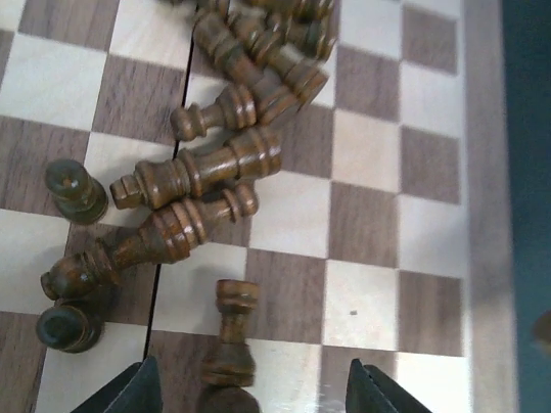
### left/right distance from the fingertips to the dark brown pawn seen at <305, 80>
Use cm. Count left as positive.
-1.6

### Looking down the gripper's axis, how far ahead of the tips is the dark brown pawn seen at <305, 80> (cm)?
8.0

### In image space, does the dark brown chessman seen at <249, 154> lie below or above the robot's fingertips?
above

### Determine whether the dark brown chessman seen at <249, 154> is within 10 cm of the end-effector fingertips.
yes

